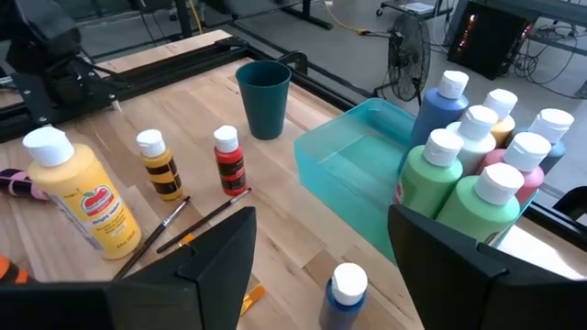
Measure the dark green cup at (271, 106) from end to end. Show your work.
True span: about 12.0 cm
Endpoints: (259, 61), (279, 134)
Span in pixels = sqrt((279 - 259)^2 + (134 - 61)^2) = 76 px
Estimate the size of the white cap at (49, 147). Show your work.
True span: about 3.5 cm
Endpoints: (37, 128), (60, 164)
Span in pixels = sqrt((60 - 37)^2 + (164 - 128)^2) = 43 px
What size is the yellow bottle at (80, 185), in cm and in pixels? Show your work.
True span: about 16.0 cm
Endpoints: (31, 132), (136, 246)
Span in pixels = sqrt((136 - 31)^2 + (246 - 132)^2) = 155 px
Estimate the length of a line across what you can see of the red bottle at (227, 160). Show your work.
True span: about 3.3 cm
Endpoints: (216, 162), (242, 158)
Span in pixels = sqrt((242 - 216)^2 + (162 - 158)^2) = 26 px
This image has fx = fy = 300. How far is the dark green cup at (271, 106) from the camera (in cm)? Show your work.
Distance from the camera = focal length * true span / span in pixels = 300 * 12.0 / 76 = 47.4 cm
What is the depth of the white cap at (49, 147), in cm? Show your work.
Distance from the camera = focal length * true span / span in pixels = 300 * 3.5 / 43 = 24.4 cm
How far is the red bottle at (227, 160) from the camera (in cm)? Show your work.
Distance from the camera = focal length * true span / span in pixels = 300 * 3.3 / 26 = 38.1 cm
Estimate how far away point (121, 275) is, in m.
0.322
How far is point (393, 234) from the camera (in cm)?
10.1
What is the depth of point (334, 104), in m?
0.575
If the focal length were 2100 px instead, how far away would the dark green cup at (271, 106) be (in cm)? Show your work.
Distance from the camera = focal length * true span / span in pixels = 2100 * 12.0 / 76 = 331.6 cm
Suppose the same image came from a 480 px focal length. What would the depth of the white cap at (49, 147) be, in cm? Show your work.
Distance from the camera = focal length * true span / span in pixels = 480 * 3.5 / 43 = 39.1 cm
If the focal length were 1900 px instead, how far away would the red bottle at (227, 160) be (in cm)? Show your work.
Distance from the camera = focal length * true span / span in pixels = 1900 * 3.3 / 26 = 241.2 cm
